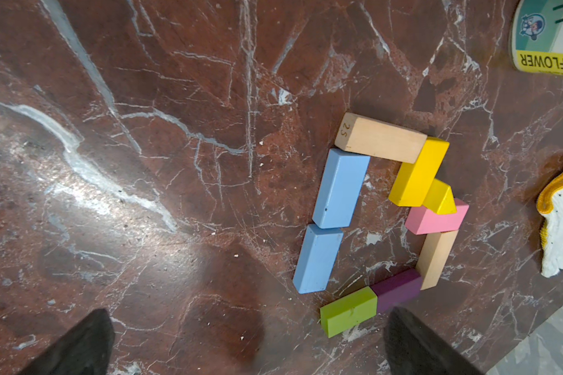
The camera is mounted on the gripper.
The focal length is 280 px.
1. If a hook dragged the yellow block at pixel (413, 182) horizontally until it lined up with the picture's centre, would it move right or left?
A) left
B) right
A
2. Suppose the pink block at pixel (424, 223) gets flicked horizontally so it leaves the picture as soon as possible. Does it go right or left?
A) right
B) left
A
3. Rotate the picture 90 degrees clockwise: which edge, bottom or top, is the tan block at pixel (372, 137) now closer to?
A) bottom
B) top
A
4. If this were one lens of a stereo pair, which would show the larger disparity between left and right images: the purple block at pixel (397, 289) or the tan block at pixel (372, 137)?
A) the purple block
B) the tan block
B
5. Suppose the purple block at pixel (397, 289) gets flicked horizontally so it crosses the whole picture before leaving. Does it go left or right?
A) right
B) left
B
